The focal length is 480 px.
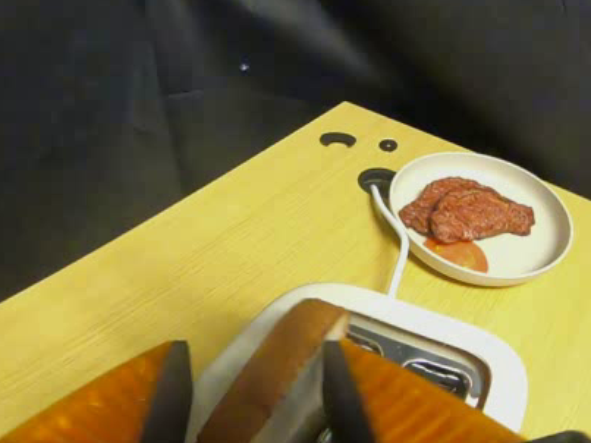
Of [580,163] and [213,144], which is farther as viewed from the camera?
[213,144]

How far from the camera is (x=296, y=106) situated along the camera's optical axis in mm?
766

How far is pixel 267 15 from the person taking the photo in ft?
2.224

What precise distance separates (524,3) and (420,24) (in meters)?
0.147

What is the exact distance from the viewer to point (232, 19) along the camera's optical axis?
69.8cm

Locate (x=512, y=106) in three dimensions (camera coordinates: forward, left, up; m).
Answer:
(0.556, -0.281, 0.159)

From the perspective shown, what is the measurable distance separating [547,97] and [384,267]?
329 mm

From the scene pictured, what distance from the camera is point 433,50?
57.6cm

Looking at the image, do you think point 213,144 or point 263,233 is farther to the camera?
point 213,144

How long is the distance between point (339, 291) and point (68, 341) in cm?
25.5

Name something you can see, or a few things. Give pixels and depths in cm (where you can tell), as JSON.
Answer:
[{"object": "white plate", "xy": [553, 238], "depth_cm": 45.3}, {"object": "white cable", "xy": [396, 253]}, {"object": "wooden table", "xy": [134, 297], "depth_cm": 38.7}, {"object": "white toaster", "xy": [490, 365], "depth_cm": 16.8}]

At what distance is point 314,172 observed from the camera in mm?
540

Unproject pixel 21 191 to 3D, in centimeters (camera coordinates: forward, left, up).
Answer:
(65.3, 41.8, 4.0)

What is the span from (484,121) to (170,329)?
48.5cm

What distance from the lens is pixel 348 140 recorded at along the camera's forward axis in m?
0.597

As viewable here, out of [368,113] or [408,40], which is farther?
[368,113]

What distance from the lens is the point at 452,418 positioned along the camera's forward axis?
102 millimetres

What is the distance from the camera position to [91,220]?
78.9 cm
